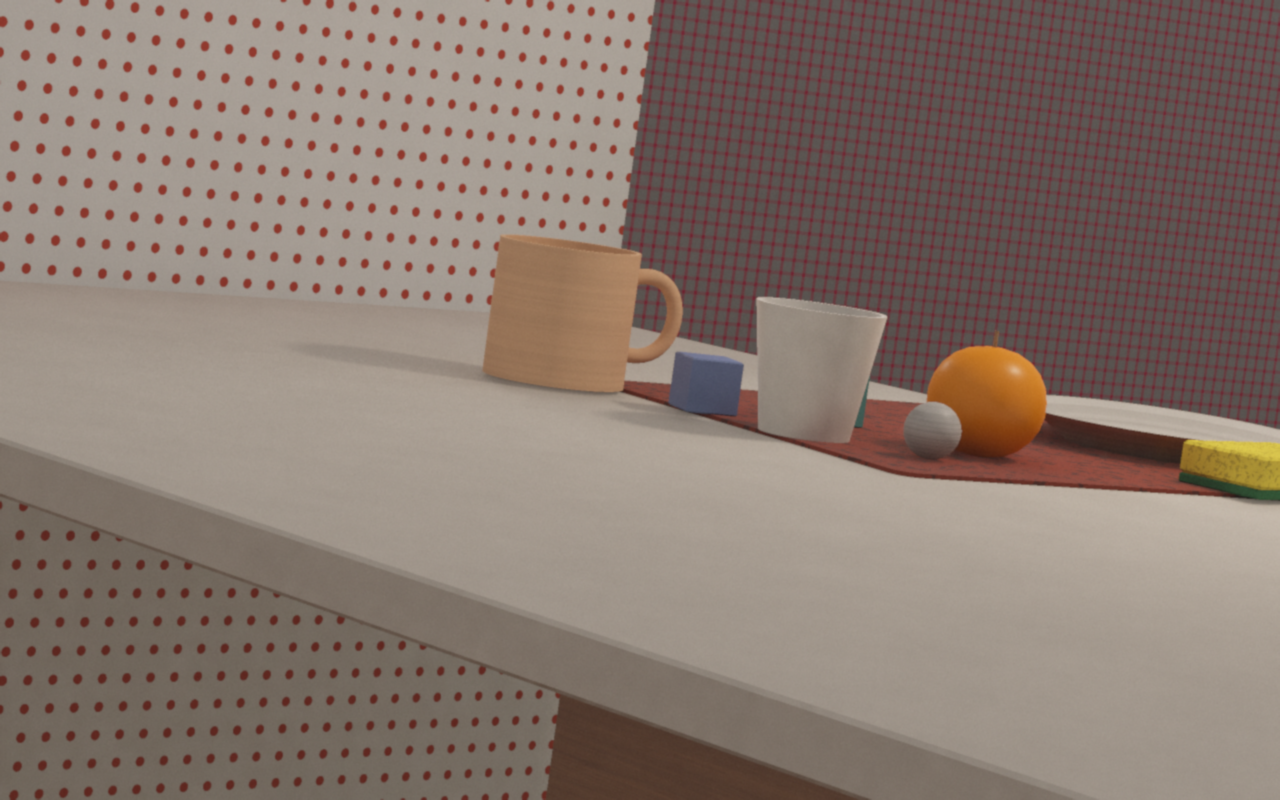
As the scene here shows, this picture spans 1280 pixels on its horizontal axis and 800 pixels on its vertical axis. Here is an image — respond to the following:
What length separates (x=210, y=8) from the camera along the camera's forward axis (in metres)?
2.550

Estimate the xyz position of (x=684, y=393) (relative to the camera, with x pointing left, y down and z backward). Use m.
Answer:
(-0.027, -0.004, -2.205)

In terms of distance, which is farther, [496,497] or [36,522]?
[36,522]

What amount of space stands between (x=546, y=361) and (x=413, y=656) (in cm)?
59.4

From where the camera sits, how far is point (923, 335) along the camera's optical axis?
6.622m

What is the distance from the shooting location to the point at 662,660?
1.336 meters

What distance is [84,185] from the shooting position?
2505 millimetres

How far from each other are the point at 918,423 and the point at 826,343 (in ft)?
0.239

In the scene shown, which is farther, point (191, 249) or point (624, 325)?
point (191, 249)

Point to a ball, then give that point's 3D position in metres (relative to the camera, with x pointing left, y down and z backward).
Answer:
(932, 430), at (-0.172, 0.018, -2.101)

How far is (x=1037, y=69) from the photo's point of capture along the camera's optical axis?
21.858ft

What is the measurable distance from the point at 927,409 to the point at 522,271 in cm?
29.0

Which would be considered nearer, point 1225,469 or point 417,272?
point 1225,469

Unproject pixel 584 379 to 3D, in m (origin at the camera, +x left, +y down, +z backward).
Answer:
(0.035, -0.013, -2.243)

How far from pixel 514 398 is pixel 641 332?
2.015ft

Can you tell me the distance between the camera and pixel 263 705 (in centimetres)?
268.6

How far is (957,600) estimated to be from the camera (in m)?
1.584

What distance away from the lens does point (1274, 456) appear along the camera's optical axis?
2.159 metres

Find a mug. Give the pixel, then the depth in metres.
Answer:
[570,313], 2.235 metres
